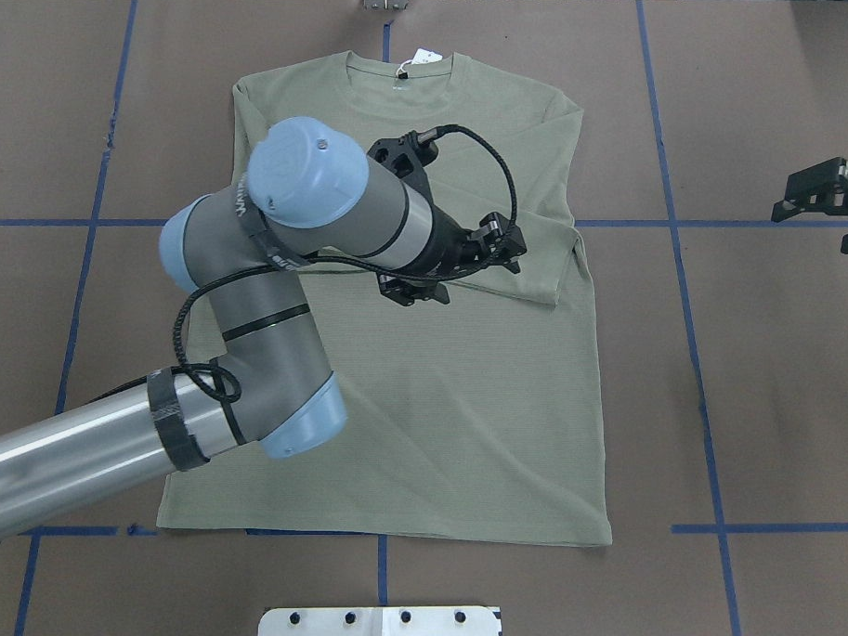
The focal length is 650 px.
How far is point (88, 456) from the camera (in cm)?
47.7
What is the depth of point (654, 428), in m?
0.800
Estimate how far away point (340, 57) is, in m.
0.993
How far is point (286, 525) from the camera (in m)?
0.757
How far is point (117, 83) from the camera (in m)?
0.979
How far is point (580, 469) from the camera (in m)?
0.785
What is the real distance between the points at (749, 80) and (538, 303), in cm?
50.5
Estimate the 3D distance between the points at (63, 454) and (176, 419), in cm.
8.2
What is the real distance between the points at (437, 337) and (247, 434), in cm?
37.6
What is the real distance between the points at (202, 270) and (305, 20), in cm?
65.7
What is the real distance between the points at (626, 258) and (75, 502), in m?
0.712
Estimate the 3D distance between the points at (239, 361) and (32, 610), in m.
0.460
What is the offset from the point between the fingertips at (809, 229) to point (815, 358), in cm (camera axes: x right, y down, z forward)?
8.7, 15.2, 12.7
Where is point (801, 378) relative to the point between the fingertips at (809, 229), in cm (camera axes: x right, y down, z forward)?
6.4, 17.6, 11.8
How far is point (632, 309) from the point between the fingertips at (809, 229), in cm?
22.4
